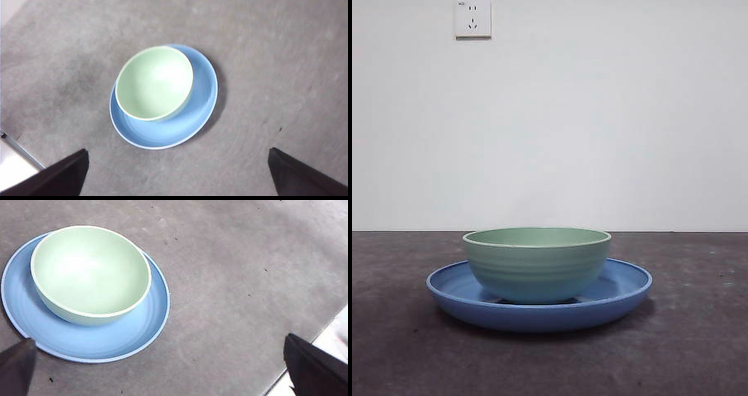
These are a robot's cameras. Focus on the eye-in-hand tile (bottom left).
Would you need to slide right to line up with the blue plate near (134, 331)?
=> No.
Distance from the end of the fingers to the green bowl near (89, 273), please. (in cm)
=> 34.0 centimetres.
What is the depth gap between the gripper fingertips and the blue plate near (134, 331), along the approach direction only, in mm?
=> 255 millimetres.
